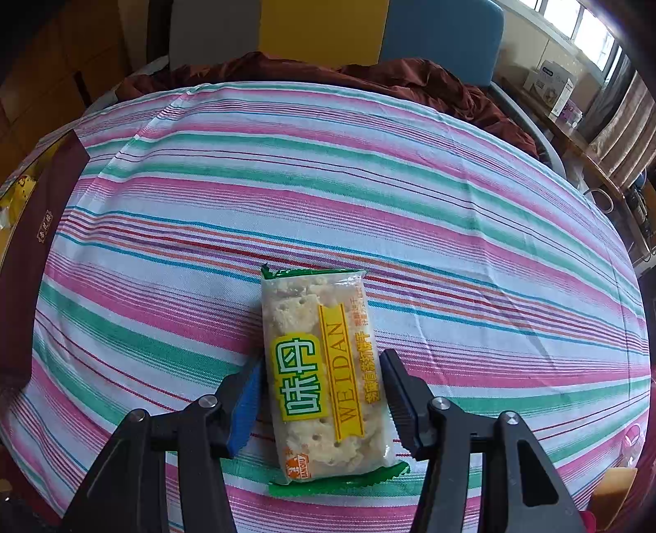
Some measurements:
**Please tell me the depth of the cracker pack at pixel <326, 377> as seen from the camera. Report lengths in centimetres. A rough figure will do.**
About 10 cm

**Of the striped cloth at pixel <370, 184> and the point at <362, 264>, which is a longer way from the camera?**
The striped cloth at pixel <370, 184>

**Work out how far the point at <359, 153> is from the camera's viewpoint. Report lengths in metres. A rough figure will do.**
About 0.20 m

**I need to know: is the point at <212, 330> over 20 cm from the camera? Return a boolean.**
False

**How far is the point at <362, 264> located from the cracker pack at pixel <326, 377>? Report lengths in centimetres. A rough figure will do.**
About 7 cm

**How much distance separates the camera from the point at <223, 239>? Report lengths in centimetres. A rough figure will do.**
About 15 cm

